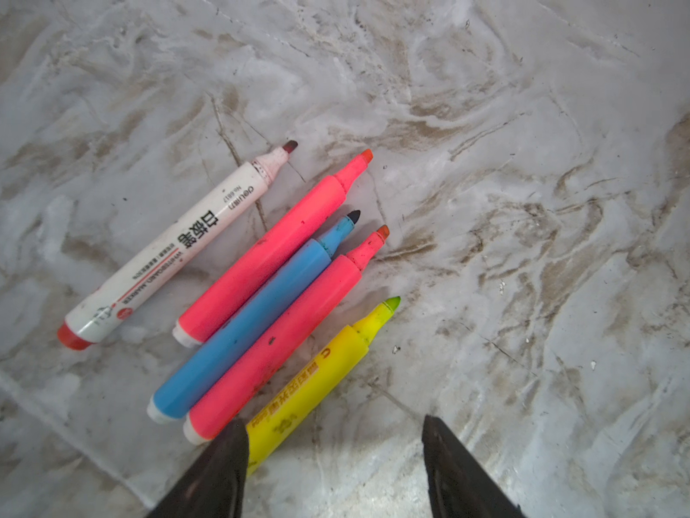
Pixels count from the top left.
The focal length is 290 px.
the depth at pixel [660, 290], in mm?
163 millimeters

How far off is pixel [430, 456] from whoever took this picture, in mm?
86 millimeters

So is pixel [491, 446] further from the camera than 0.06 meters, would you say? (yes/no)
Yes

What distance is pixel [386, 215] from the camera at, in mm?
155 millimeters

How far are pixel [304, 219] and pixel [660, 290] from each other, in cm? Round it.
19 centimeters

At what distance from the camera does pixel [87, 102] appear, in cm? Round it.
15 centimeters

